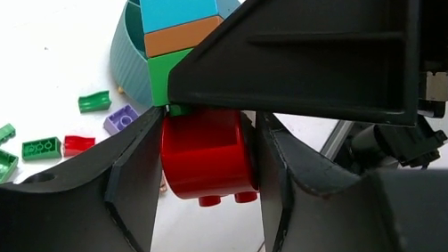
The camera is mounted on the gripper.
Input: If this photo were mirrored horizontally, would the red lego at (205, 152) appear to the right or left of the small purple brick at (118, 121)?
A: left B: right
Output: A
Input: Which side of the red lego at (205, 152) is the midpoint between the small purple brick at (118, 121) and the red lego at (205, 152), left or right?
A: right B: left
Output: B
